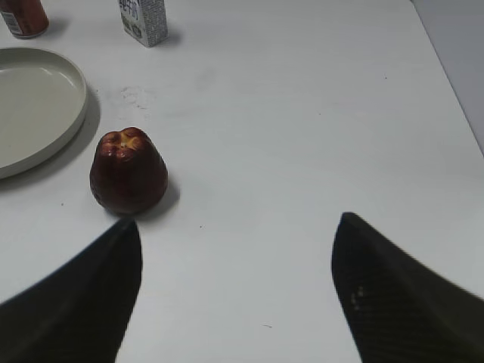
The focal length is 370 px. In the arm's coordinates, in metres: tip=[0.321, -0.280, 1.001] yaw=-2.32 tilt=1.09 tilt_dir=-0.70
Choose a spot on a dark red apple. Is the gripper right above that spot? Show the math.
Dark red apple: pixel (128, 177)
Spot straight below the gripper: below the image
Error right in the image ≈ -0.108 m
Error up in the image ≈ 0.144 m
Image right, in the arm's axes = (cos(yaw), sin(yaw)) = (cos(-2.32), sin(-2.32)) = (-0.681, -0.732)
Image up, in the arm's axes = (-sin(yaw), cos(yaw)) = (0.732, -0.681)
Move = error right × image right + error up × image up = -0.108 × (-0.681, -0.732) + 0.144 × (0.732, -0.681) = (0.179, -0.019) m
Goal = tip + move = (0.321, -0.280) + (0.179, -0.019) = (0.500, -0.299) m
Length of the move = √(0.179² + (-0.019)²) = 0.180 m
Lined up (within 0.02 m)? 0.180 ≥ 0.02, so no
